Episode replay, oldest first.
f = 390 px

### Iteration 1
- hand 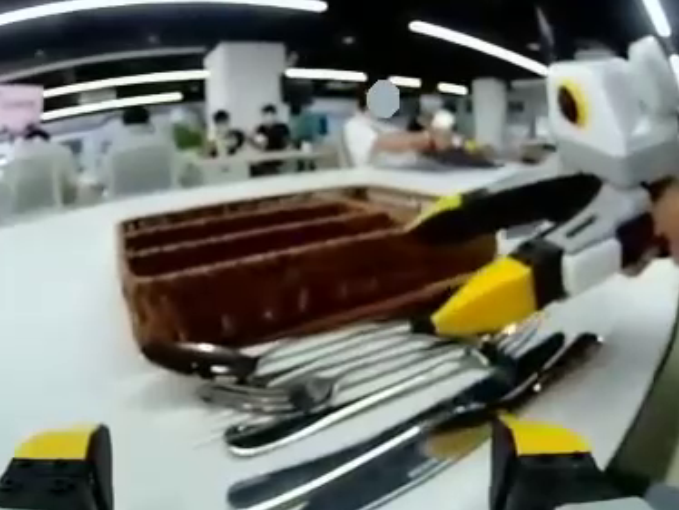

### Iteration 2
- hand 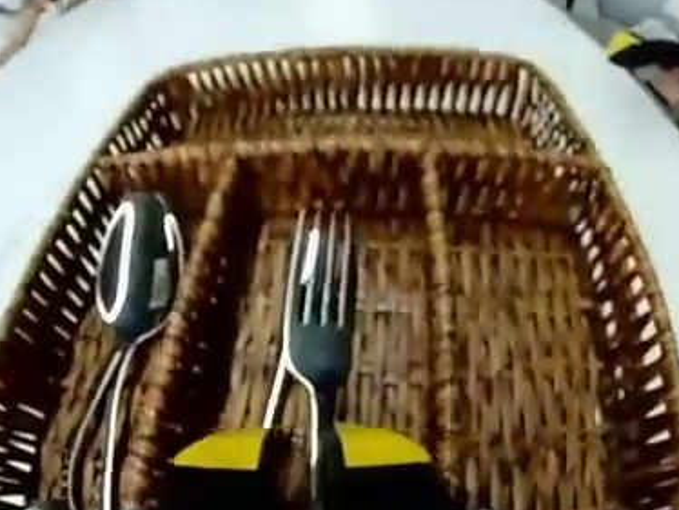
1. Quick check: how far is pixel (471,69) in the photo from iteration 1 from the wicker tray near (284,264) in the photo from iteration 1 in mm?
5147 millimetres.
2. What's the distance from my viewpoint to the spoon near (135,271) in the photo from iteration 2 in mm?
140 millimetres.
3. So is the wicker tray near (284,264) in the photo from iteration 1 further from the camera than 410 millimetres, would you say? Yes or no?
No.
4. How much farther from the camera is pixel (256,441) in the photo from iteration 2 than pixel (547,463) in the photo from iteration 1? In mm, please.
20 millimetres.
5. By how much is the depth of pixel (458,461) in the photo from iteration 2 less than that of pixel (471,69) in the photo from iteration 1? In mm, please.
4301 millimetres.
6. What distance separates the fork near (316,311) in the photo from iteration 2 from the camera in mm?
150 millimetres.
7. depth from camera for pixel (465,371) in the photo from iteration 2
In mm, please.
140 millimetres.
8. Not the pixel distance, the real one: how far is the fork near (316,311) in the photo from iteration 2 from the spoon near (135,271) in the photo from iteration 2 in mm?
76 millimetres.
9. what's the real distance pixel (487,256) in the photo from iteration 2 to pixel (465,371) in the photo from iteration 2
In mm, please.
56 millimetres.
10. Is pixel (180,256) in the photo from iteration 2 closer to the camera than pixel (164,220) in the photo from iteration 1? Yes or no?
Yes.
